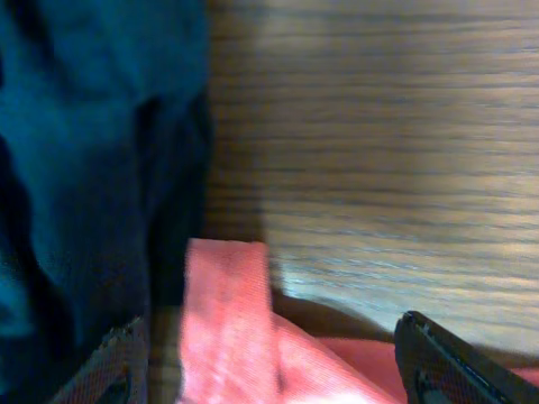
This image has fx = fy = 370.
[request] Hey, if I nudge the gripper 10 centimetres forward, are the fingertips going to end up past the garment @ (x=61, y=128)?
[reply] Yes.
[request] In this image, should the gripper shift left or right to widen the gap between itself and the garment @ (x=61, y=128)?
[reply] Right.
[request] Quick check: is the red cloth @ (x=255, y=360) more than 2.2 centimetres off the gripper's aim line?
[reply] Yes.
